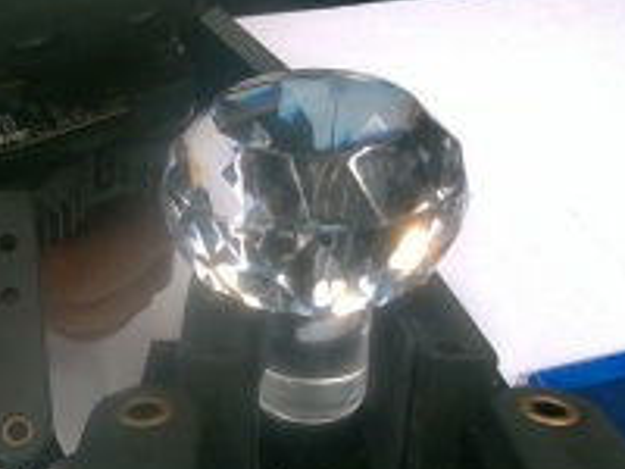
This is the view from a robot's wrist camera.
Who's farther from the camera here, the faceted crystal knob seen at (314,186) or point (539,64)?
point (539,64)
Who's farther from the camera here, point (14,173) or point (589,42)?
point (589,42)
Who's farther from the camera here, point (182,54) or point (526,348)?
point (526,348)
